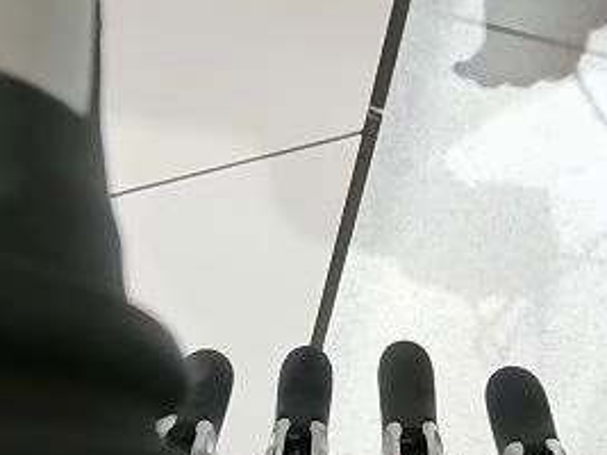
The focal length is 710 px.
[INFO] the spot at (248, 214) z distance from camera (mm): 485
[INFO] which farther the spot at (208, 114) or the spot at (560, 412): spot at (560, 412)
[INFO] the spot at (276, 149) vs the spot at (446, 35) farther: spot at (446, 35)
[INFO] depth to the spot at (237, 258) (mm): 493
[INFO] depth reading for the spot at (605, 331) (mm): 607
